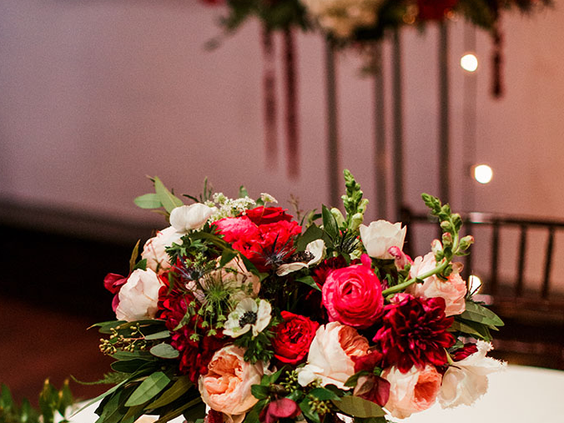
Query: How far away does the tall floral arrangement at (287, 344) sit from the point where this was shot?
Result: 1.41 m or so.
